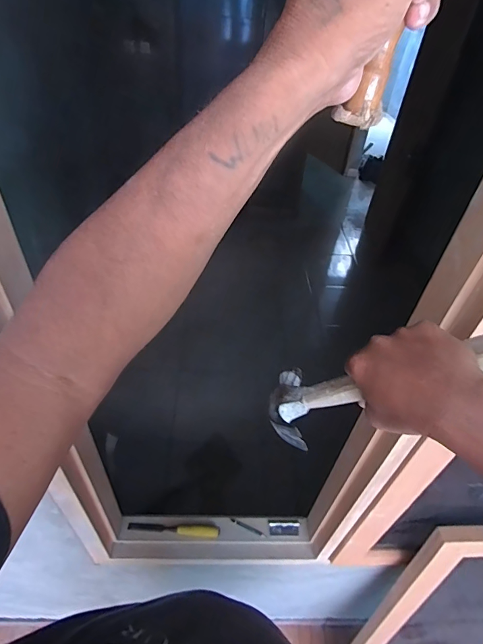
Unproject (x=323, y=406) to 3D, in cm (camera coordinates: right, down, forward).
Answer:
(8.7, 8.9, 40.1)

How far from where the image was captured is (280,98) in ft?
0.706

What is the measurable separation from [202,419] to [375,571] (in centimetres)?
123.9

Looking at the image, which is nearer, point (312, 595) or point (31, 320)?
point (31, 320)

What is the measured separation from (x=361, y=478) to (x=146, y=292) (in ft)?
1.944

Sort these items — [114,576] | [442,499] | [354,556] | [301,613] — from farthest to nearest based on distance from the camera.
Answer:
[301,613], [114,576], [354,556], [442,499]

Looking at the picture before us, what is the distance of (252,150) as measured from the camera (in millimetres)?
233

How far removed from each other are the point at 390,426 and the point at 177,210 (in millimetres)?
259

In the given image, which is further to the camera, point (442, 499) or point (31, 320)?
point (442, 499)

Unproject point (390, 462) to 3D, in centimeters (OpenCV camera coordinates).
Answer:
(23.8, 22.5, 60.3)

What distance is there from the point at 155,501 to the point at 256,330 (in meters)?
1.356

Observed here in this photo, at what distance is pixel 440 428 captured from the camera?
0.286 m

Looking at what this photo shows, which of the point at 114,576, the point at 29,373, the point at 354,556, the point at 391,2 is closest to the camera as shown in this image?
the point at 391,2

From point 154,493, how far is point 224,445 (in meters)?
0.435

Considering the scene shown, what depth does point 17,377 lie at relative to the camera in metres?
0.242

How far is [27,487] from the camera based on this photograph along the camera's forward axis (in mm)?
231

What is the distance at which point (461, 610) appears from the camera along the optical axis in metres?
1.575

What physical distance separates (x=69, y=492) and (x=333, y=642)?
1422 millimetres

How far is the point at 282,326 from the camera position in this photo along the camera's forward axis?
2.930 metres

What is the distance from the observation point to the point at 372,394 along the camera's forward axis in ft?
1.109

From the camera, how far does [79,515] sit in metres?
0.746

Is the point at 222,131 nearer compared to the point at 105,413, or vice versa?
the point at 222,131

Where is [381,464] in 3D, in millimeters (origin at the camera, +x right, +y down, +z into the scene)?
(230, 234, 619)
